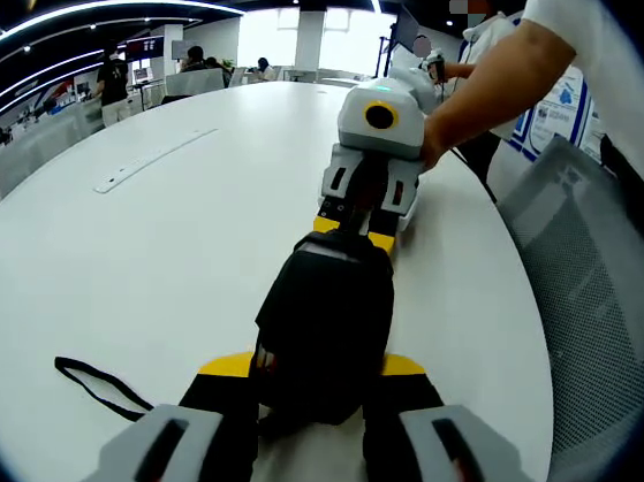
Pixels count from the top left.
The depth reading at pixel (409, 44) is 1567 millimetres.
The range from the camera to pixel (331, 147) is 408 millimetres.
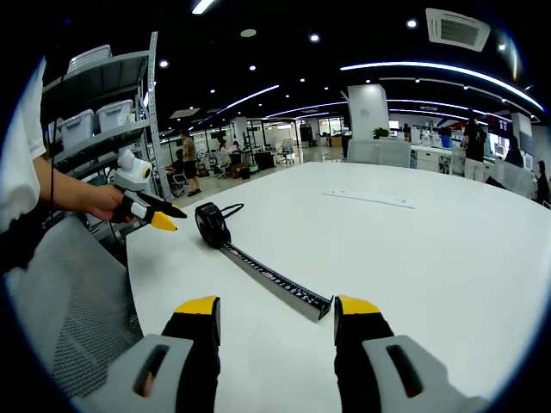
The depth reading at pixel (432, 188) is 488 millimetres.
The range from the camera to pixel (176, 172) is 3765 millimetres.
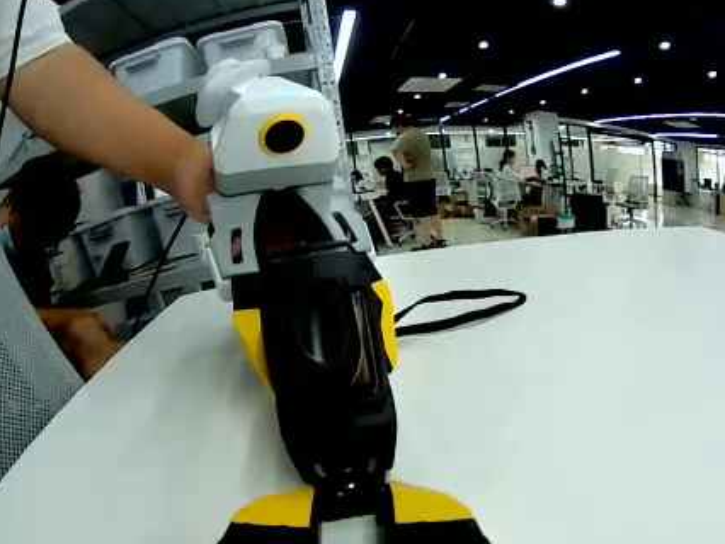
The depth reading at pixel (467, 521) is 73 millimetres.
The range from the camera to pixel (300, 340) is 118 millimetres.
